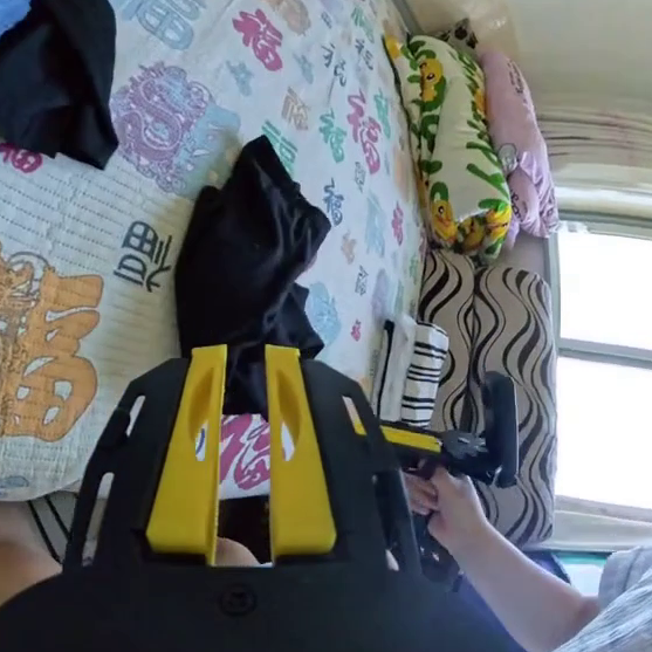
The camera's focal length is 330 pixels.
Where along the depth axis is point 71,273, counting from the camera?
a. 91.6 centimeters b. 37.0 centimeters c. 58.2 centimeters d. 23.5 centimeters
d
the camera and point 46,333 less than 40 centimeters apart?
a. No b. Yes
b
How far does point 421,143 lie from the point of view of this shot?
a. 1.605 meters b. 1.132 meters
b
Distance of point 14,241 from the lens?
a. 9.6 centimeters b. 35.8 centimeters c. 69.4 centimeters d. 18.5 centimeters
d
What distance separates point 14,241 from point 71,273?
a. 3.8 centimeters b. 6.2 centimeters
b
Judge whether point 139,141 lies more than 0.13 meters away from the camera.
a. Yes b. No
a
